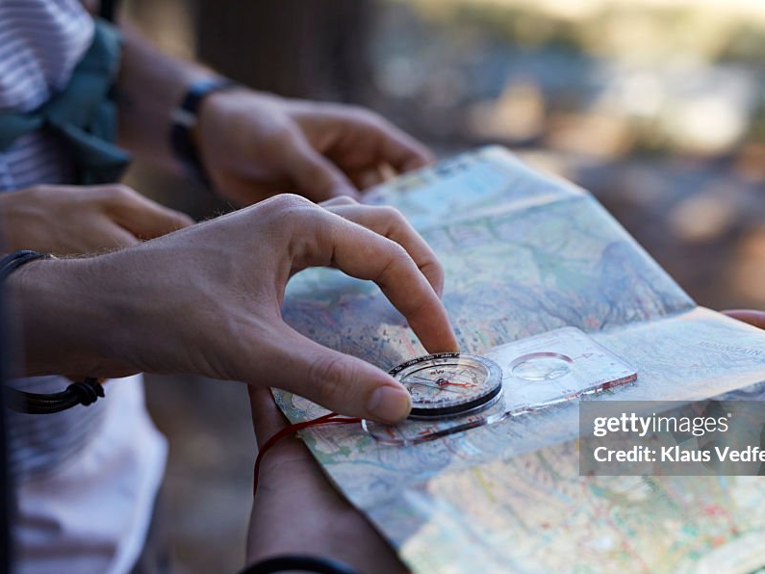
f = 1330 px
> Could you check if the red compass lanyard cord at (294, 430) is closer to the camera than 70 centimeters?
yep
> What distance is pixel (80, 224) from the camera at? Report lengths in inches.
23.1 inches
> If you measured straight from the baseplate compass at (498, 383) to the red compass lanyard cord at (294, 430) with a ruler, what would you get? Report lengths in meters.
0.083 meters
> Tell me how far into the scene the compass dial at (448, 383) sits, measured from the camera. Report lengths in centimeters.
53.7 centimeters
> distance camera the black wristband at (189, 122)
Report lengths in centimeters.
74.4 centimeters
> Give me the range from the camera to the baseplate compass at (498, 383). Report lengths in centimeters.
53.2 centimeters
